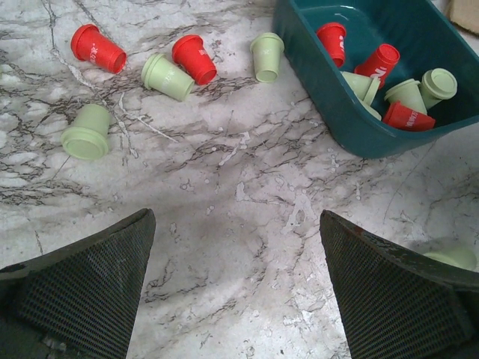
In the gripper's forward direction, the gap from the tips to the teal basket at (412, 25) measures 27 centimetres.
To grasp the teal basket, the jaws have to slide right.
